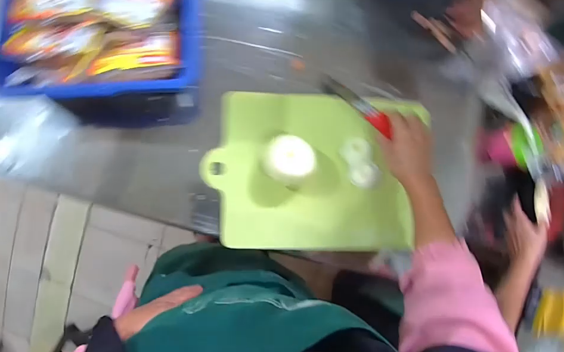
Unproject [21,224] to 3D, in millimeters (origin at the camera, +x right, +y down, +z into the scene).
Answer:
(-973, 187, 1123)

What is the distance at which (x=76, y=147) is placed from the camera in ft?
1.70

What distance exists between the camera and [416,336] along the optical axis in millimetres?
352

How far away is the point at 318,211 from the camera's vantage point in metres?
0.55

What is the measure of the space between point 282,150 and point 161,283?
328 mm

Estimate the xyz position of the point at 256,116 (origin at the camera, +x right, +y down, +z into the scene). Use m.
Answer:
(-0.038, -0.090, 0.548)

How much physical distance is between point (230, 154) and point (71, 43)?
0.29 meters

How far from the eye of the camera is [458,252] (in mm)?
399

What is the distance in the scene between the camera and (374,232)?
0.56 metres

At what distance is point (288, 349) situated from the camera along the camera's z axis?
0.709 feet

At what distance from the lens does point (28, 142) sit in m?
0.49

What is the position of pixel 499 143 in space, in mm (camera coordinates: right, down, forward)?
(487, -72, 707)

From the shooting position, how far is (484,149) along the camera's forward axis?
699 millimetres

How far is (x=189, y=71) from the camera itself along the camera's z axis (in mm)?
443
